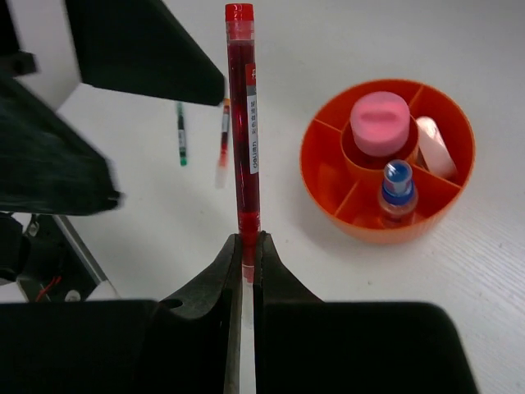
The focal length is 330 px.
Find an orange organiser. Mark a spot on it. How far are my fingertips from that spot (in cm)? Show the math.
Where the fingertips would meet: at (252, 241), depth ≈ 14.9 cm
Orange organiser: at (341, 180), depth ≈ 35.8 cm
Ahead = object depth − fingertip depth = 35.8 − 14.9 = 20.9 cm
Right of the fingertips ≈ 9.1 cm
Down from the fingertips ≈ -4.0 cm
Distance = √(ahead² + right² + down²) = √(20.9² + 9.1² + (-4.0)²) = 23.1 cm
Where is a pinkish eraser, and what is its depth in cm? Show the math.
Position in the image: (380, 115)
Edge pixels: (380, 92), (380, 156)
Apparent size = 156 − 92 = 64 px
Real size ≈ 4.7 cm
Distance = focal length × real size / apparent size = 330 × 4.7 / 64 = 24.2 cm
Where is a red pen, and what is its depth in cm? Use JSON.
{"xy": [239, 14], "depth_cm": 10.3}
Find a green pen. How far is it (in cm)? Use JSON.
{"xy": [183, 143], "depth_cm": 49.1}
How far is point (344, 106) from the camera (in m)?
0.325
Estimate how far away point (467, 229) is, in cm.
32.5
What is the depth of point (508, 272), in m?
0.303
